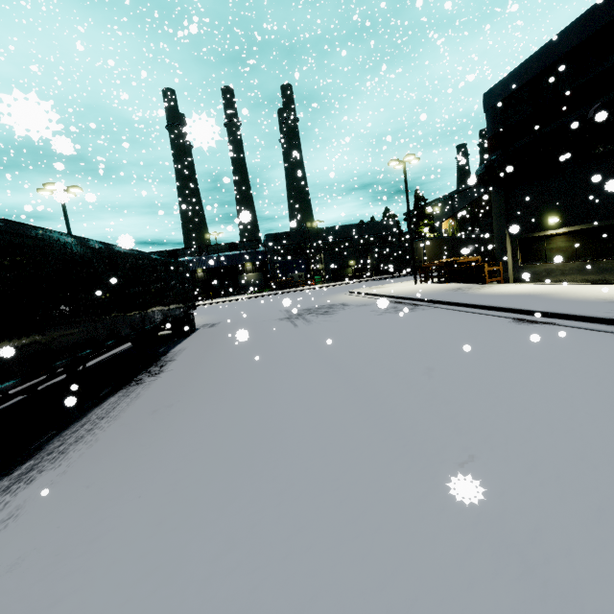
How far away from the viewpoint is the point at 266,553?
2.70 metres

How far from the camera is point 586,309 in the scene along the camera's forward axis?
8.80 meters

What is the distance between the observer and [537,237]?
16.2 meters

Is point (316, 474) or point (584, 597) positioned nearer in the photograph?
point (584, 597)

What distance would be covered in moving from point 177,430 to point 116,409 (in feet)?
8.04

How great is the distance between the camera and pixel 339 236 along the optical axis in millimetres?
56906

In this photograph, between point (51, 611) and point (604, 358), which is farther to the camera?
point (604, 358)

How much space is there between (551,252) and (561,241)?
0.76 meters

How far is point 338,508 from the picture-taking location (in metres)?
3.05

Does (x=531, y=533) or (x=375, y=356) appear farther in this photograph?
(x=375, y=356)

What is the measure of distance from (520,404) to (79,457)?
22.5ft

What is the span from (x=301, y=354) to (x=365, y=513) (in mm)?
6323

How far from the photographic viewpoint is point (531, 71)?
14.8 meters

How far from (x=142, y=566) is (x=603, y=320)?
34.1ft

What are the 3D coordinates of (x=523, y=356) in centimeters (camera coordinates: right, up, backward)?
(460, -105, -653)

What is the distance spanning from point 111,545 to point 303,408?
3.15m

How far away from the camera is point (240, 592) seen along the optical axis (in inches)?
93.2

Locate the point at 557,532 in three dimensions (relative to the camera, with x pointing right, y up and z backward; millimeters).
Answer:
(2043, -1840, -2500)

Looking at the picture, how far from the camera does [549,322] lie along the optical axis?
873cm

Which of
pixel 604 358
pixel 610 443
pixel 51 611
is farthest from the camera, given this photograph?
pixel 604 358

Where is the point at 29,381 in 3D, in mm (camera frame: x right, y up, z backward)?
(-4820, -1290, -5328)

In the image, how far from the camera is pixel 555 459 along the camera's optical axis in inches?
132

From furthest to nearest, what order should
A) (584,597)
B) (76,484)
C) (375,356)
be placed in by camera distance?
(375,356) > (76,484) > (584,597)
